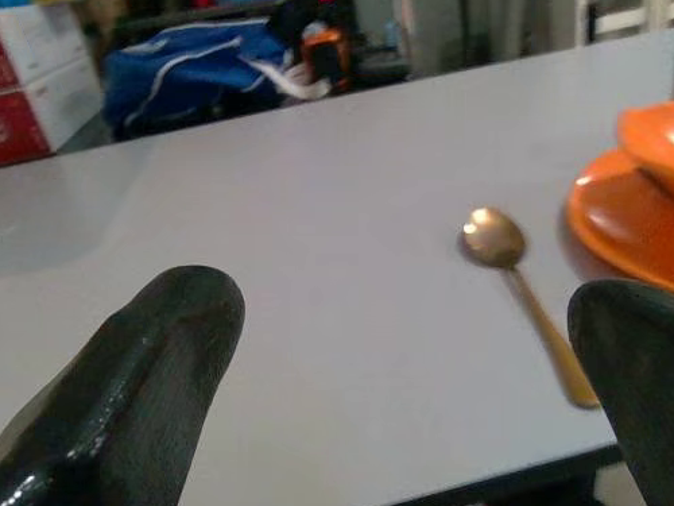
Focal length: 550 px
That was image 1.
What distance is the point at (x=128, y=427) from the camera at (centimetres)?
6.4 cm
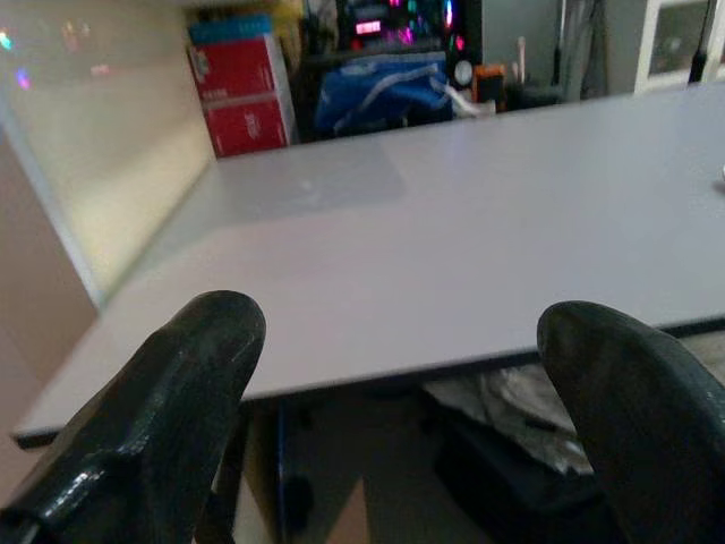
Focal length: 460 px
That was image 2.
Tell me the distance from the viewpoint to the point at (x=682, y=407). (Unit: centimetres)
6.4 cm
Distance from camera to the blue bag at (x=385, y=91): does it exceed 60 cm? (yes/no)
yes
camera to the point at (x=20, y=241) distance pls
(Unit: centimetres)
39.3 cm
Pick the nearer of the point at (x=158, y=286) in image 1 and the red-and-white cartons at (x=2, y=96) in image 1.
the point at (x=158, y=286) in image 1
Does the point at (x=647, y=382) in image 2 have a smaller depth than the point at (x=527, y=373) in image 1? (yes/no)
yes
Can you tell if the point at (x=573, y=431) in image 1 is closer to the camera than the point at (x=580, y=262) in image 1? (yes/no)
yes
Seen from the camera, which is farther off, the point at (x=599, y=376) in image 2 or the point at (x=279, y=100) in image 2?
the point at (x=279, y=100) in image 2
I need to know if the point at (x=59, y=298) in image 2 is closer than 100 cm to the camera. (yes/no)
yes
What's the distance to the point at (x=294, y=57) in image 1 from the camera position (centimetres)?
102.0 cm
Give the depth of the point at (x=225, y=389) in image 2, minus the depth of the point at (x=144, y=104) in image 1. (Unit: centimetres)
-82.3 cm
